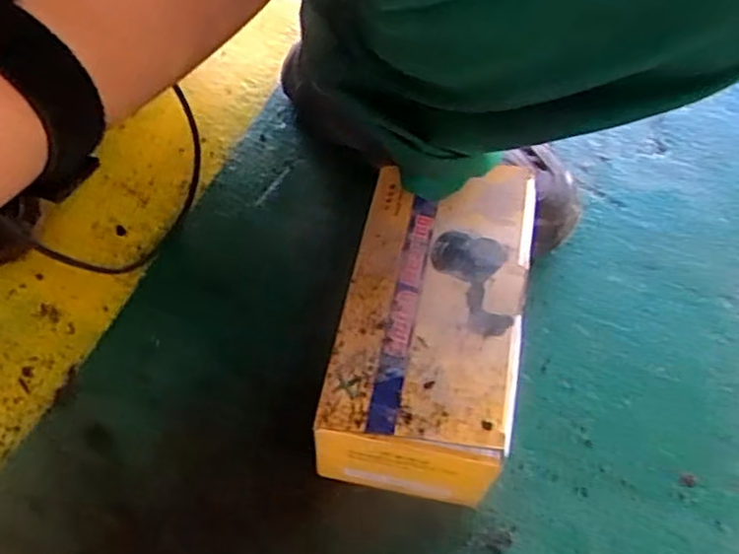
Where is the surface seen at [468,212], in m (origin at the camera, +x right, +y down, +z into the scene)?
(0.057, -0.037, 0.398)

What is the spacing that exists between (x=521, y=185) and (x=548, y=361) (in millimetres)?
129

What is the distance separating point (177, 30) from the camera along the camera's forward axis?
22.9 cm

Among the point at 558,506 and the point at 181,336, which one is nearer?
the point at 558,506

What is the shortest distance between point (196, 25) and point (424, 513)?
11.72 inches

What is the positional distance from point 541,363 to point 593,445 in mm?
64

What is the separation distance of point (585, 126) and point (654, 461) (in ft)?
0.834

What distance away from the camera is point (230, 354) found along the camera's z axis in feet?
1.511

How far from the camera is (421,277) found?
38.4 centimetres

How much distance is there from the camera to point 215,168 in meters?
0.532

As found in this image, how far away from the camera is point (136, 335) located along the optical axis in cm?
46.0

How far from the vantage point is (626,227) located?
0.518 m

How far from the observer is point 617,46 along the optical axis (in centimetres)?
20.9

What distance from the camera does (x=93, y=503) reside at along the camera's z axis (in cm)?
40.4

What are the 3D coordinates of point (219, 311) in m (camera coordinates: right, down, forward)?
(-0.104, 0.024, 0.477)

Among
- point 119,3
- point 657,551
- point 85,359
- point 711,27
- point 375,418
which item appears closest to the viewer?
point 711,27

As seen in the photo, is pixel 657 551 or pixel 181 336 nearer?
pixel 657 551

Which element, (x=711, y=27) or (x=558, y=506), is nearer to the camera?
(x=711, y=27)

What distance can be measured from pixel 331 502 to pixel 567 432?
154 millimetres

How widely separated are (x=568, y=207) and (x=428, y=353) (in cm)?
19.1

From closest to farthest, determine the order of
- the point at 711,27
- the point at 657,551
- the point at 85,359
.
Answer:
the point at 711,27 → the point at 657,551 → the point at 85,359

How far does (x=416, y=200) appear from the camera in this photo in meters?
0.413

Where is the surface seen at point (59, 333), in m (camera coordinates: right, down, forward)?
(-0.204, 0.037, 0.454)
